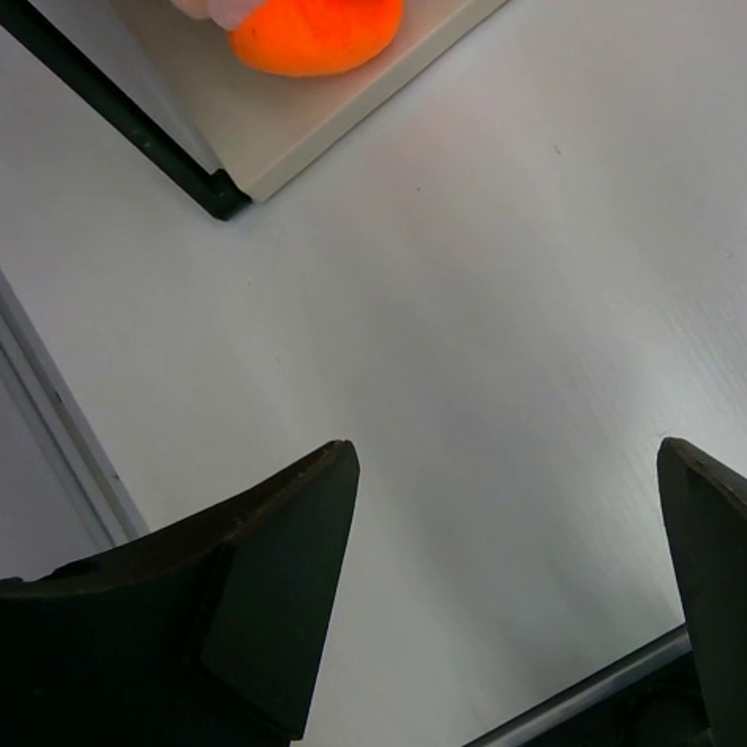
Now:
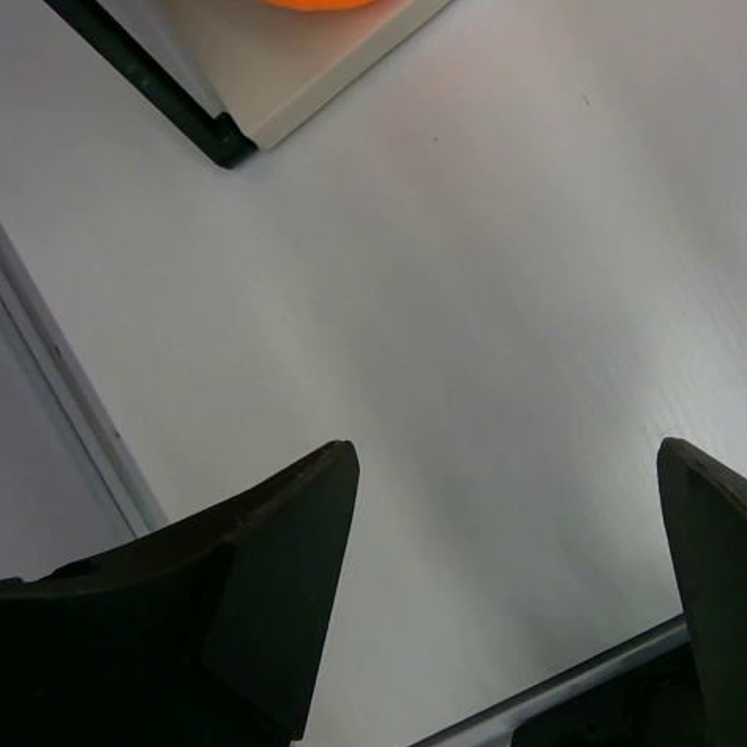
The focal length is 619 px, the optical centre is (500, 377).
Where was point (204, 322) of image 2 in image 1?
[201, 366]
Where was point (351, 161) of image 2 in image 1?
[340, 211]
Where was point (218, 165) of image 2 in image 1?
[214, 217]
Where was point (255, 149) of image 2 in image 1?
[249, 201]
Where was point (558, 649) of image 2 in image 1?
[549, 673]
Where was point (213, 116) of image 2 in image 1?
[210, 172]
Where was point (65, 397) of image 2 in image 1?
[64, 441]
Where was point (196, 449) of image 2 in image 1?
[193, 488]
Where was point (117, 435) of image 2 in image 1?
[116, 477]
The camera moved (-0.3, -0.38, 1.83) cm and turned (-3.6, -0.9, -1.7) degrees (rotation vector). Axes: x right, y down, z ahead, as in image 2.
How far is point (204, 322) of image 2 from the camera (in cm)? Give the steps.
Match in image 1: (201, 366)
Lens distortion: small
With the camera's turn undone = (201, 366) rotated by (3.6, 0.9, 1.7) degrees = (213, 319)
Shift in x = 213 − 204 = 9 px, too small to triangulate
Estimated depth ≈ 37.1 cm
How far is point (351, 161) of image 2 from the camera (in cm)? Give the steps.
Match in image 1: (340, 211)
Lens distortion: small
With the camera's turn undone = (340, 211) rotated by (3.6, 0.9, 1.7) degrees = (353, 165)
Shift in y = 165 − 161 = 4 px, too small to triangulate
Estimated depth ≈ 35.1 cm
